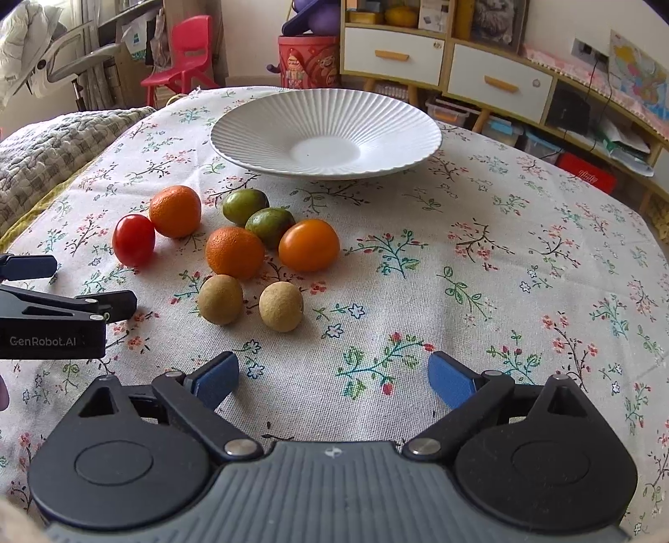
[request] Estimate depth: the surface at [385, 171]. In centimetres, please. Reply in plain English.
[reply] The distance between the lens and the surface at [385, 171] is 19.3 cm.
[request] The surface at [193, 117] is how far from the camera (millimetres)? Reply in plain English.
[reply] The surface at [193, 117] sits 351 mm from the camera.
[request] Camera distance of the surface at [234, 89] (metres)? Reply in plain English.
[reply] In this image, the depth of the surface at [234, 89] is roughly 0.392 m.
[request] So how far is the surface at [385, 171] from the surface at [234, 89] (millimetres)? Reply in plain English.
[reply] The real-world distance between the surface at [385, 171] and the surface at [234, 89] is approximately 351 mm.
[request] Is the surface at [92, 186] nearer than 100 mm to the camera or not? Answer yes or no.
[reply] No.
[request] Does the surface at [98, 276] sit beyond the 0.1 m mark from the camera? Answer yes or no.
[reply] Yes.
